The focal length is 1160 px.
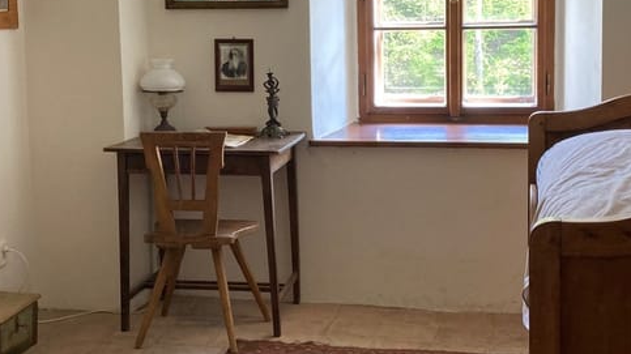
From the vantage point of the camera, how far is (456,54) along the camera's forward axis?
5.73m

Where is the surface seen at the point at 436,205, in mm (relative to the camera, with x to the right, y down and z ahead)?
(540, 129, 5205)

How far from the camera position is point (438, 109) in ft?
19.0

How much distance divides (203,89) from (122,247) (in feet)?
2.98

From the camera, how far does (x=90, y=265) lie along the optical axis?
5.27 metres

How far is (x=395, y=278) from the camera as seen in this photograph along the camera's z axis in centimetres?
530

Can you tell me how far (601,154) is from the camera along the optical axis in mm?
3450

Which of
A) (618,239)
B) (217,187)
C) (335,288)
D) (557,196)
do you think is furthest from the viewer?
(335,288)

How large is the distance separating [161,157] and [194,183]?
11.5 inches

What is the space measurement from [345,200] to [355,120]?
684 mm

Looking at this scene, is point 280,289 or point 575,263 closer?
point 575,263

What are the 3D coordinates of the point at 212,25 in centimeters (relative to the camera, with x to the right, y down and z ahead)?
(-47, -69, 534)

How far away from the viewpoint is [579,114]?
13.6 feet

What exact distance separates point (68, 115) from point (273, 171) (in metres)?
1.01

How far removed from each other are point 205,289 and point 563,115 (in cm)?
182

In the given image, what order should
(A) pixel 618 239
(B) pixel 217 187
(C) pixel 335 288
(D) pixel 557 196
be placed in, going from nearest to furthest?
1. (A) pixel 618 239
2. (D) pixel 557 196
3. (B) pixel 217 187
4. (C) pixel 335 288

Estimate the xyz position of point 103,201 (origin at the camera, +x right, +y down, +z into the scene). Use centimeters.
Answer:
(-95, 11, 522)

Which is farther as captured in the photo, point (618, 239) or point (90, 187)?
point (90, 187)

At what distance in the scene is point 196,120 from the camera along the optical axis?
5420 millimetres

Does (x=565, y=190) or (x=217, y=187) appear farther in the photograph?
(x=217, y=187)

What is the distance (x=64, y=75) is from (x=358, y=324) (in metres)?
1.71

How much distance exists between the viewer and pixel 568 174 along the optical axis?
327 cm

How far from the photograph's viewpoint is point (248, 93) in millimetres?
5345
